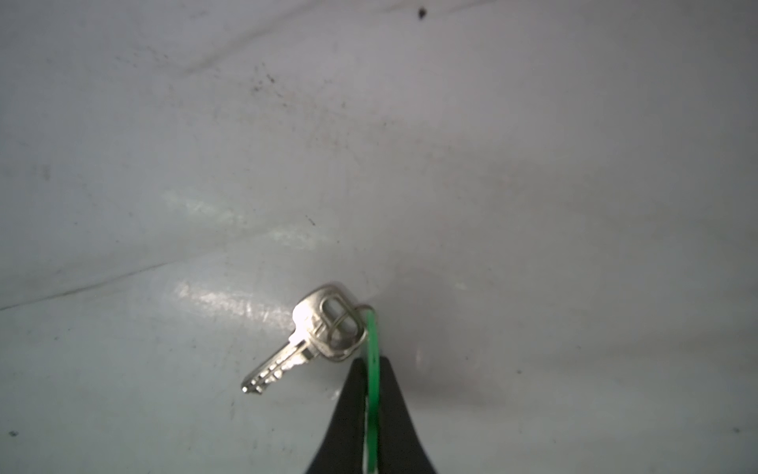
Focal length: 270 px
(1) Are the gripper fingertips closer than 40 millimeters to the silver key at (324, 328)? Answer yes or no.
Solution: yes
